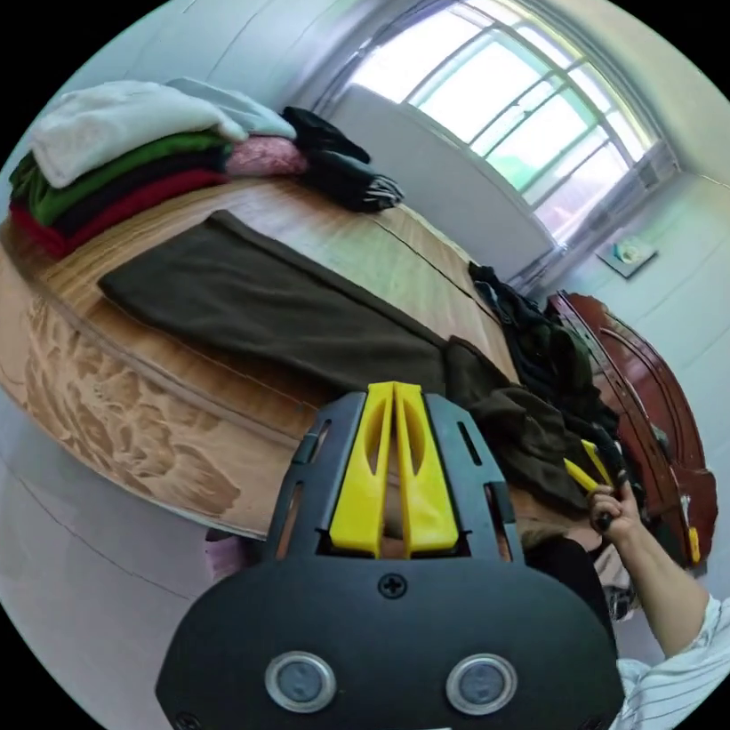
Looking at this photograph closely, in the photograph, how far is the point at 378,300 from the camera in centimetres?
45.5

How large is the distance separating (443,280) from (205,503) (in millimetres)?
890

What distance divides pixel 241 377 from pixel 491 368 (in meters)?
0.461

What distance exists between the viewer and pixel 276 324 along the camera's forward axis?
29.9 centimetres

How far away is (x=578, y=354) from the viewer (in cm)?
71.2

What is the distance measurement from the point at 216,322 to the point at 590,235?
126.00 inches

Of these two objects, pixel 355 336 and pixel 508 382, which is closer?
pixel 355 336

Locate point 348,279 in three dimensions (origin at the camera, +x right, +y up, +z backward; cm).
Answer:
(-3.2, 15.3, -44.2)

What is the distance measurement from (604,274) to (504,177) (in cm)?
133.9

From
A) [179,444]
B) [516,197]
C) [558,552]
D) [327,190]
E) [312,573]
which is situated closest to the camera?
[312,573]

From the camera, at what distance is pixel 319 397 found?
27.4 cm

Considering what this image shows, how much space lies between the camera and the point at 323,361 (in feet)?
0.994

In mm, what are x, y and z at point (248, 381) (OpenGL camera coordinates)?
(-119, -15, -242)

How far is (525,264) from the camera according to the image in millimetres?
2291

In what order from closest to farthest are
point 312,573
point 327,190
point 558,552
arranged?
point 312,573, point 558,552, point 327,190

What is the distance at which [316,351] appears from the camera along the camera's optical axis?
1.008ft

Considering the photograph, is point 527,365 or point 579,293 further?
point 579,293

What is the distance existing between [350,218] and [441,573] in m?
0.839

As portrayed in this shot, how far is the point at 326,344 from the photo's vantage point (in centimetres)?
32.3

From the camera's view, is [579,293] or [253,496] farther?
[579,293]

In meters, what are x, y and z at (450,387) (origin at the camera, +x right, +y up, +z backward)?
(0.143, -0.036, -0.406)

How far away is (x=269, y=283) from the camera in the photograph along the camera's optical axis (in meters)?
0.333

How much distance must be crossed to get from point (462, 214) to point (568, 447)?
239.2 centimetres
